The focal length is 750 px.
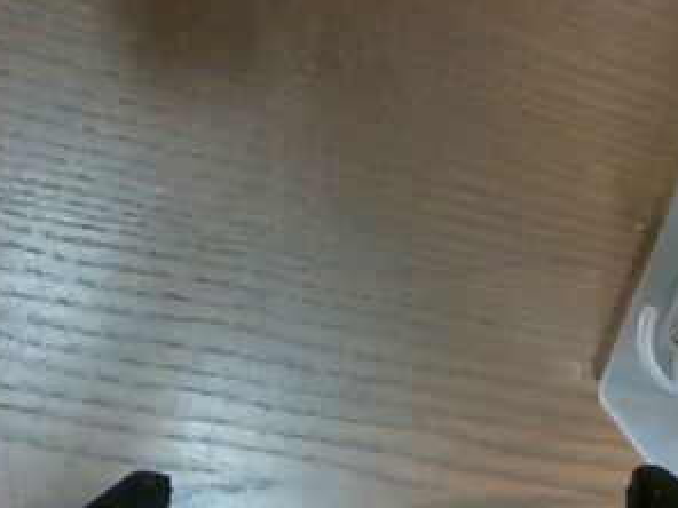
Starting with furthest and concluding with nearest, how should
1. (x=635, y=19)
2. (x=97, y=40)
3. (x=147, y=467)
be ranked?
1. (x=147, y=467)
2. (x=635, y=19)
3. (x=97, y=40)

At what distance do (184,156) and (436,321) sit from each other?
85mm

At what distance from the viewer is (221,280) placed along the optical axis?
199 mm

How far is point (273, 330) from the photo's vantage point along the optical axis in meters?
0.208

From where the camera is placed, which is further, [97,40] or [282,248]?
[282,248]

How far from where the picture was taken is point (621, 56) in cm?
19.7

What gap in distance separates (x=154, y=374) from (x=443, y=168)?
96 millimetres

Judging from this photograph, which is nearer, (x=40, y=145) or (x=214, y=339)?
(x=40, y=145)

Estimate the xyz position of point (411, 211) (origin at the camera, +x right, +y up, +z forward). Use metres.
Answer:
(0.020, 0.012, 0.202)

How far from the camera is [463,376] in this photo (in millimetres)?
226

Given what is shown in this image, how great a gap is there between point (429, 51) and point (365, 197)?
41 mm

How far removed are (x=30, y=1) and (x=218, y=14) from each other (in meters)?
0.040

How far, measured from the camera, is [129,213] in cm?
18.8

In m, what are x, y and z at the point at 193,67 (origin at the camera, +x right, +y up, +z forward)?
(-0.034, 0.044, 0.178)

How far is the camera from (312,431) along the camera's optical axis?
222 mm

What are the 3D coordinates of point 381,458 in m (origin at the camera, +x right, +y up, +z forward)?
(0.014, -0.064, 0.231)

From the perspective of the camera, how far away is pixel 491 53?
0.622 ft

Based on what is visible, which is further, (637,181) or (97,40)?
(637,181)

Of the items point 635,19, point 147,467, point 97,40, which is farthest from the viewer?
point 147,467

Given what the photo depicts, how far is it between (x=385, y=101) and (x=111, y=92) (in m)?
0.066

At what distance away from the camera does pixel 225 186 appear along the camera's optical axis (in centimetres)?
19.0

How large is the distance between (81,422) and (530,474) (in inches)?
5.61

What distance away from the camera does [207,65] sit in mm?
178
